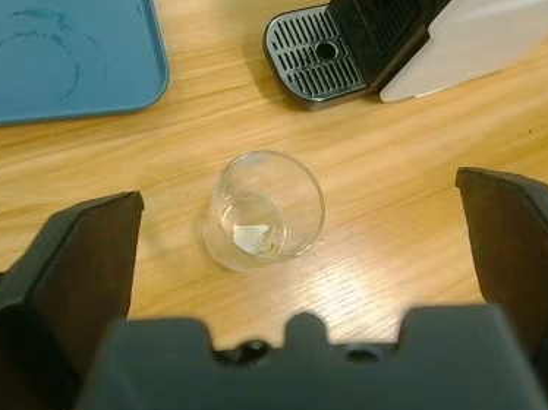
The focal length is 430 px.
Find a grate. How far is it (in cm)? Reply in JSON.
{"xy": [306, 50], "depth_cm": 37.0}
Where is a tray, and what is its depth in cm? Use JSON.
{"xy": [30, 22], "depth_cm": 32.6}
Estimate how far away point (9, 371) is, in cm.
7.4
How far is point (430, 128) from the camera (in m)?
0.424
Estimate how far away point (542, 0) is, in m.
0.318
